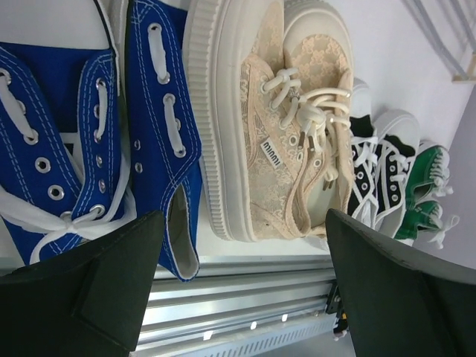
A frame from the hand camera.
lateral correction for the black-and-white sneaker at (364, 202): right
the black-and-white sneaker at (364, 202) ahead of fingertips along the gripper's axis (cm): 13.8
